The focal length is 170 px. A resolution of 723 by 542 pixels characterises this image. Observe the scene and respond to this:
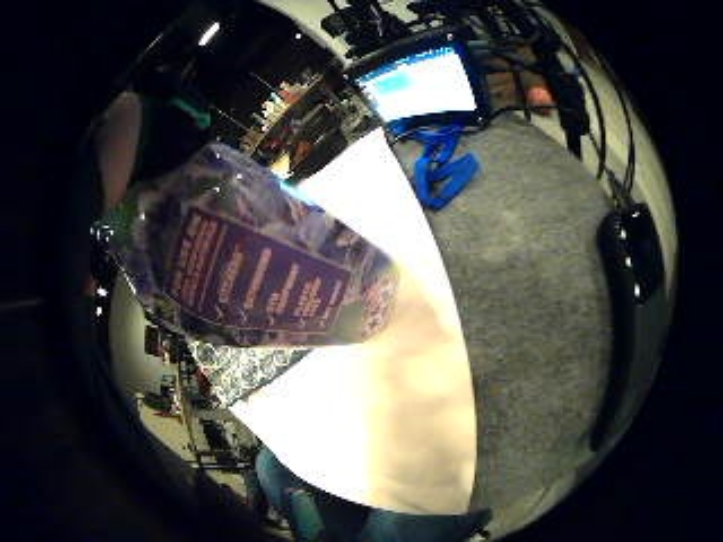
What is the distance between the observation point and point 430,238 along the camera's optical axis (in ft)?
0.372

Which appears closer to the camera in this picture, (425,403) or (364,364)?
(425,403)

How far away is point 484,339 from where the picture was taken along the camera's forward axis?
7.8 centimetres

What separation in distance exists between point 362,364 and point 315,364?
5.4 cm

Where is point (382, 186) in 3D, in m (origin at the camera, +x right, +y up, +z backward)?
(0.015, 0.070, -0.151)

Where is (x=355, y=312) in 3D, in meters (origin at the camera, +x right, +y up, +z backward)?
(-0.006, -0.027, -0.087)

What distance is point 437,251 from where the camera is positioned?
0.108m

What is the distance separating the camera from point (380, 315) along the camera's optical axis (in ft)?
0.342

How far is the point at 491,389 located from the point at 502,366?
0.014 m

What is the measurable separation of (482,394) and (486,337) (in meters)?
0.033

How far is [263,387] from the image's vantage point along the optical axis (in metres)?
0.168

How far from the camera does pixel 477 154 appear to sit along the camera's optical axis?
0.111 metres

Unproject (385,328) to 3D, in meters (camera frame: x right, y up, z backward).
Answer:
(0.012, -0.046, -0.112)

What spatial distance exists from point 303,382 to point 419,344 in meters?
0.121

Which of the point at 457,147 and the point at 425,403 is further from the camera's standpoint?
the point at 457,147

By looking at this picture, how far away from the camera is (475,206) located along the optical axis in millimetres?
104

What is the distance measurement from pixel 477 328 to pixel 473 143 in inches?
5.94

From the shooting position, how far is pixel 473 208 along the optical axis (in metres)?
0.105

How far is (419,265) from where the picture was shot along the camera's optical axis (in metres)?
0.114

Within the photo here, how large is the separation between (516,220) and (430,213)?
62 mm
